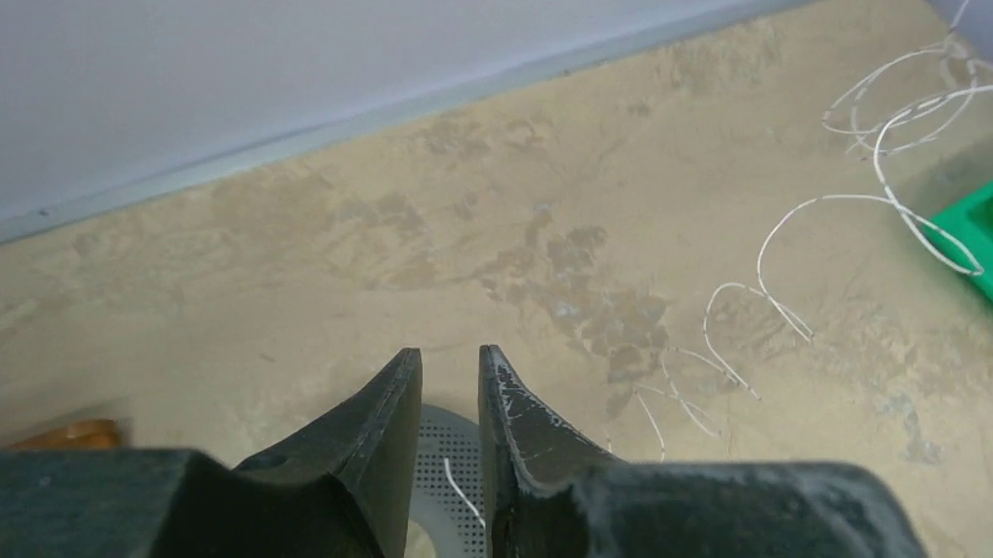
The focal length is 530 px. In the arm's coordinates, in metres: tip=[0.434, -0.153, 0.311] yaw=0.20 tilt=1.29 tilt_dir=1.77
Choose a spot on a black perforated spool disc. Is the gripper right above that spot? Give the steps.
Black perforated spool disc: at (439, 511)
Spot straight below the gripper: (462, 455)
Error right in the picture: about -0.015 m
Error up in the picture: about -0.034 m
Picture right, in the arm's axes = (cos(yaw), sin(yaw)) = (cos(0.20), sin(0.20)) = (0.980, 0.199)
Picture up, in the arm's axes = (-sin(yaw), cos(yaw)) = (-0.199, 0.980)
Move = error right * picture right + error up * picture up = -0.015 * (0.980, 0.199) + (-0.034) * (-0.199, 0.980) = (-0.008, -0.036) m
Goal = tip + move = (0.434, -0.153) + (-0.008, -0.036) = (0.426, -0.189) m
Distance to move = sqrt((-0.008)^2 + (-0.036)^2) = 0.037 m
Lined up (within 0.02 m)? 0.037 >= 0.02, so no
